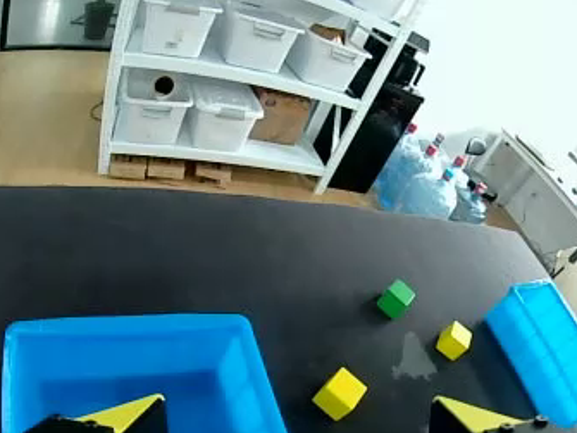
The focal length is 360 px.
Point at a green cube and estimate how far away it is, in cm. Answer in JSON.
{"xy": [397, 297], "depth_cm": 40.4}
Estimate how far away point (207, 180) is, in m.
1.620
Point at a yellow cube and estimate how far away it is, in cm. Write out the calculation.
Pixel: (343, 390)
Edge pixels: (325, 411), (356, 378)
Size in the image = sqrt((356 - 325)^2 + (411 - 378)^2) = 45 px
Actual size: about 3.9 cm
Depth = focal length * actual size / size in the image = 360 * 3.9 / 45 = 31.2 cm
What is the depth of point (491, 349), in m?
0.458
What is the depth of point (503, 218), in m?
2.834
